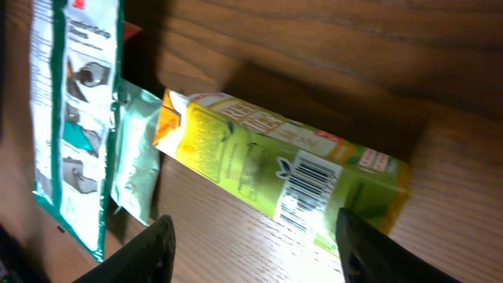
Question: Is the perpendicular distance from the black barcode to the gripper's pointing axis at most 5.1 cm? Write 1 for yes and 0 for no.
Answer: 1

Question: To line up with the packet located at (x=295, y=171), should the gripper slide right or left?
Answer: right

